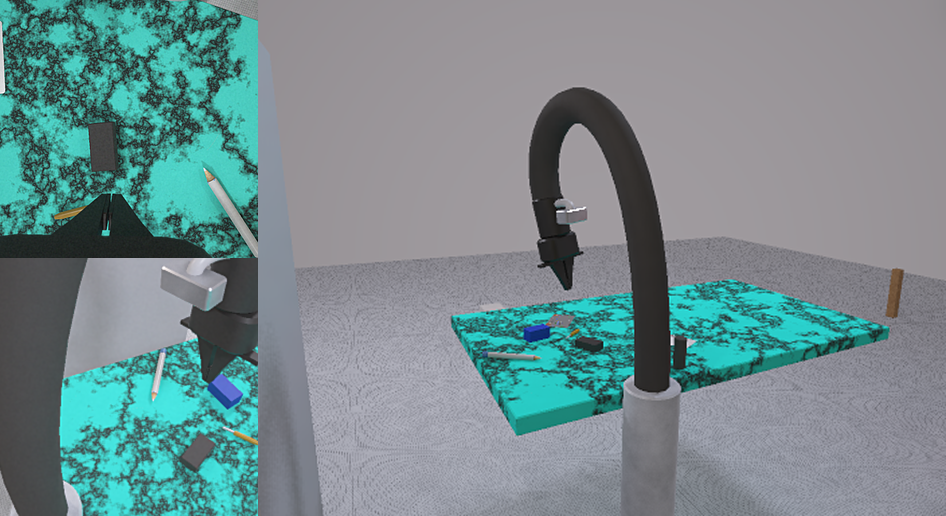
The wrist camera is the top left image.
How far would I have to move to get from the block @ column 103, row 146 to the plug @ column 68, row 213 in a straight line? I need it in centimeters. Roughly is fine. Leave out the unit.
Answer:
8
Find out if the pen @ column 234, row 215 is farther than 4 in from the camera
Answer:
yep
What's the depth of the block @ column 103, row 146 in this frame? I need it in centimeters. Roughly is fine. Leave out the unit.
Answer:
24
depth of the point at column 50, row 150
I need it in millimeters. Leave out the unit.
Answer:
267
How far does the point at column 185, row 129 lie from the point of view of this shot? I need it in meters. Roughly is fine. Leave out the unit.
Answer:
0.25
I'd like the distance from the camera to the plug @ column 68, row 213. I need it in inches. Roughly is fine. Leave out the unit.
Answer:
10
